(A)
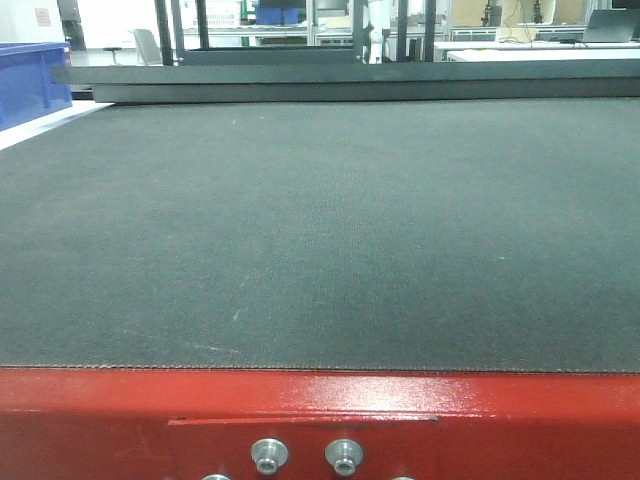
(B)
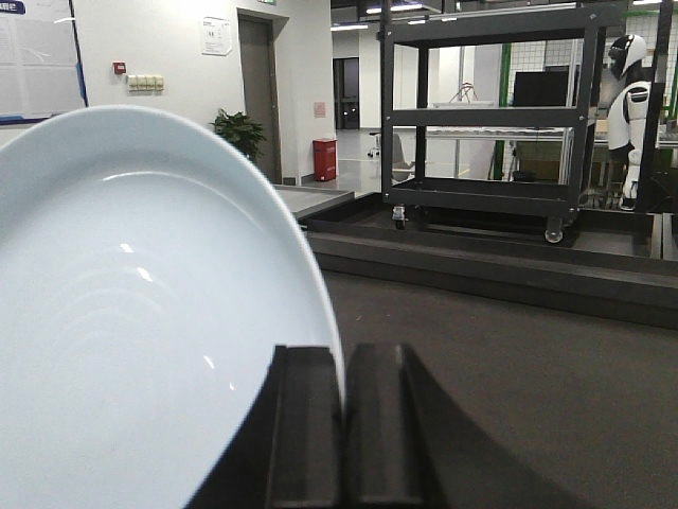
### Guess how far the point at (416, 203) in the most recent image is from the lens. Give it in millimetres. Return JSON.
{"answer_mm": 1806}

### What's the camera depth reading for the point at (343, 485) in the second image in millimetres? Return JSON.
{"answer_mm": 78}

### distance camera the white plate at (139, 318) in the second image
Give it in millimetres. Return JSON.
{"answer_mm": 164}

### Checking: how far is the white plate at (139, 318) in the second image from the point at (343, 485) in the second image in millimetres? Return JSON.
{"answer_mm": 107}

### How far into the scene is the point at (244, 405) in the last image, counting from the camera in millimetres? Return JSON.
{"answer_mm": 155}

